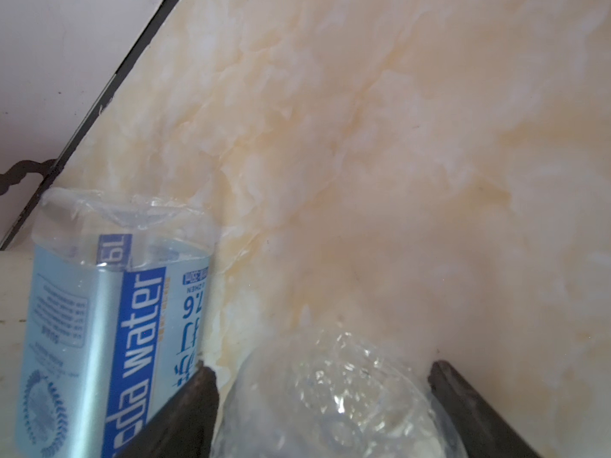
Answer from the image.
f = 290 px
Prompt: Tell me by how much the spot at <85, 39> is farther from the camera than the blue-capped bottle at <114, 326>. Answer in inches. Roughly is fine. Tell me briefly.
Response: It's 4 inches deeper.

